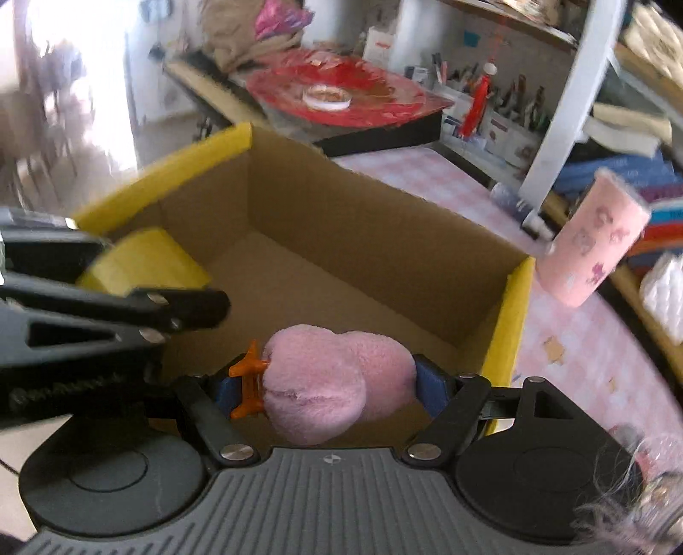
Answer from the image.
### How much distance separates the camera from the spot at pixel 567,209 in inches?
15.7in

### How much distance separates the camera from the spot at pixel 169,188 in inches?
7.8in

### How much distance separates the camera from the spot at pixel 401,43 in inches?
21.5in

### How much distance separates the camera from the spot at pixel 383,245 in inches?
9.3in

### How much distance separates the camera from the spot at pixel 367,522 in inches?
1.5in

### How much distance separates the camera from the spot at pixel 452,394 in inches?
3.6in

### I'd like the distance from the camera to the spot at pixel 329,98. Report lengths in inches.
18.0in

